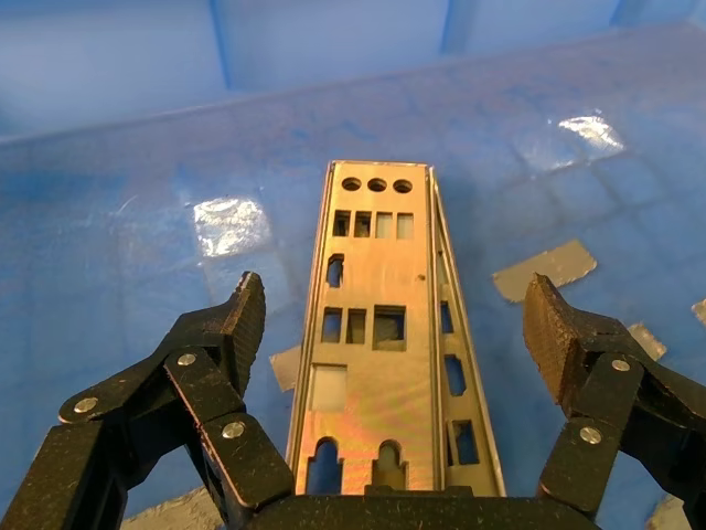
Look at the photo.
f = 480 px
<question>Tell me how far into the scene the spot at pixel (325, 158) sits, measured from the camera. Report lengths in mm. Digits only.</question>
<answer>238</answer>
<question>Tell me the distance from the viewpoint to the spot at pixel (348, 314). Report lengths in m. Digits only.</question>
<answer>0.167</answer>
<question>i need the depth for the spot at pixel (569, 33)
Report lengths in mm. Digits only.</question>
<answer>303</answer>
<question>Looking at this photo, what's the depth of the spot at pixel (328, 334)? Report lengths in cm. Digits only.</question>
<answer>16.6</answer>
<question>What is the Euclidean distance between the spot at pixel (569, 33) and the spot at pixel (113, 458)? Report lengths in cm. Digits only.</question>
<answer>33.6</answer>
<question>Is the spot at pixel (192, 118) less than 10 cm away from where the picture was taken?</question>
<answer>No.</answer>
